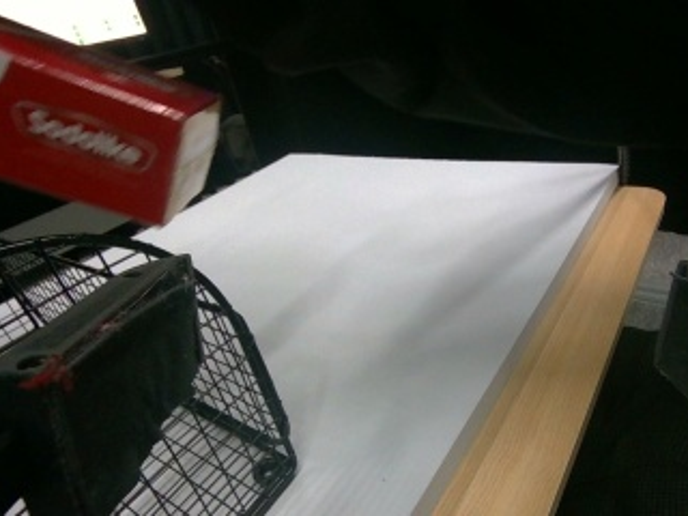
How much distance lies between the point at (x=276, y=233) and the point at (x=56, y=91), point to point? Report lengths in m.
0.344 m
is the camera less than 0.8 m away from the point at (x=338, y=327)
yep
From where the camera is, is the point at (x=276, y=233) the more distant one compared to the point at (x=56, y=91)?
yep
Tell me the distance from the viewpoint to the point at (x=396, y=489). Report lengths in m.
0.226 m
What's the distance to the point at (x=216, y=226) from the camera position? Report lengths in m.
0.581 m
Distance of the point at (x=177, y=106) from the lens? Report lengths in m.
0.192 m
